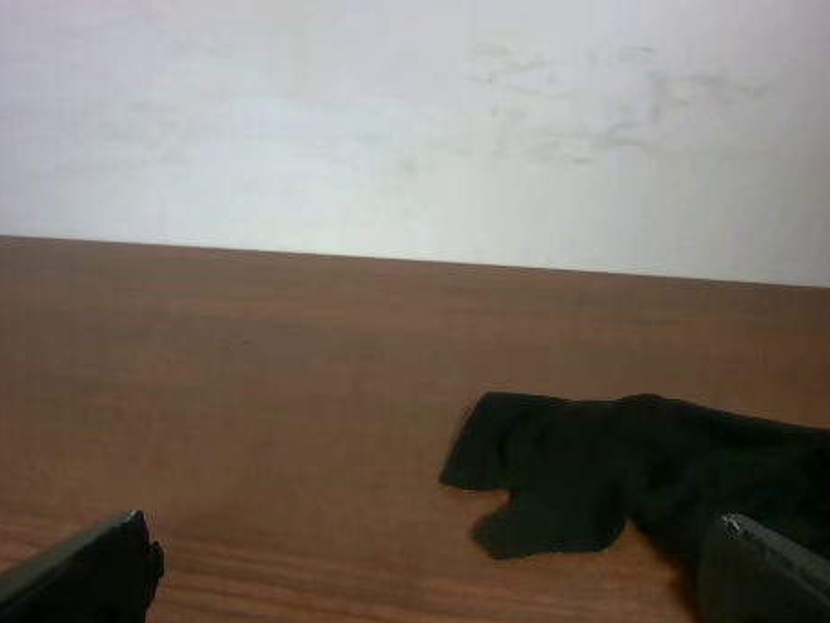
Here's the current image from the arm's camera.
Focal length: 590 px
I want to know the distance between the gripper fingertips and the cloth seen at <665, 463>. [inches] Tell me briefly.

Close to 10.5 inches.

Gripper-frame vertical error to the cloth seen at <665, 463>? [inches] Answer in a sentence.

It's 5.2 inches down in the gripper's frame.

